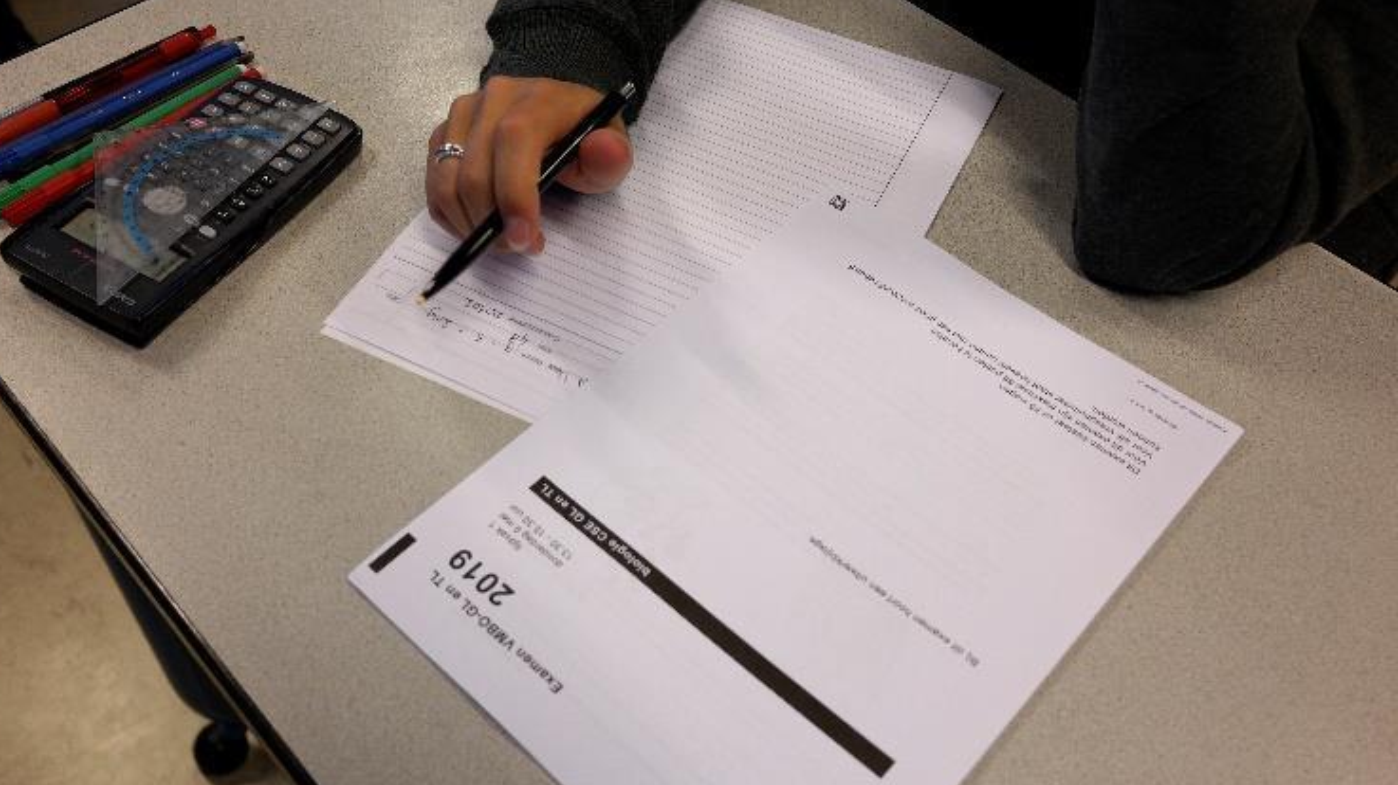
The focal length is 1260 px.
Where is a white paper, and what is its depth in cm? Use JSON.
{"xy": [678, 203], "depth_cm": 58.4}
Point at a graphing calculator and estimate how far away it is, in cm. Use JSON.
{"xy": [183, 209], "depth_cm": 54.6}
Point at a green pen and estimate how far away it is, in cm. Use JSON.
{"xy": [88, 148], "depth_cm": 56.3}
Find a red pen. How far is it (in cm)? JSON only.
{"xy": [84, 91], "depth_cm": 57.7}
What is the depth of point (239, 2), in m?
0.64
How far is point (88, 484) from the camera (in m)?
0.49
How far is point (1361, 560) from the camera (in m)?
0.50
